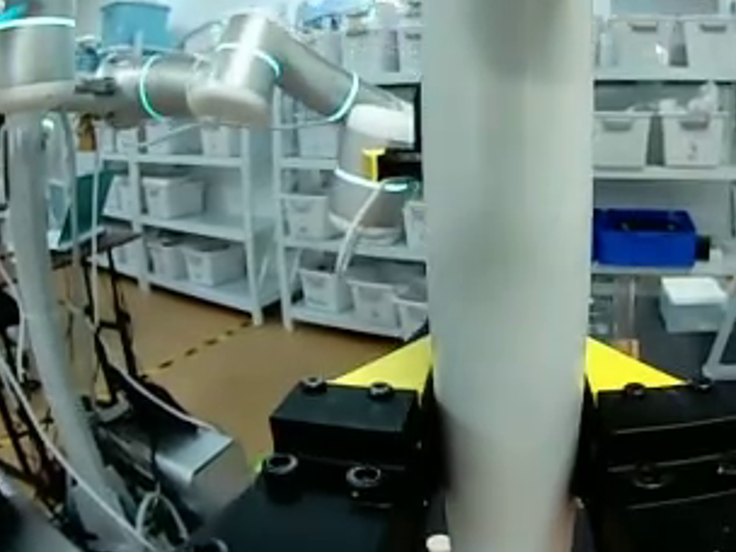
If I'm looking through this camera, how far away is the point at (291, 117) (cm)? Estimated at 284.0 cm.
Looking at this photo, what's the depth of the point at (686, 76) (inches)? Around 64.8 in.
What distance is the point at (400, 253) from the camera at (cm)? Close to 248.6 cm.
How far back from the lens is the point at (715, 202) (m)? The point at (715, 202) sits about 2.159 m away.
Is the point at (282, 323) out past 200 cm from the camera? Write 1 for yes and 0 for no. 1
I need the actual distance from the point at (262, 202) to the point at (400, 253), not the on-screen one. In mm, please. Roughly 1168 mm.
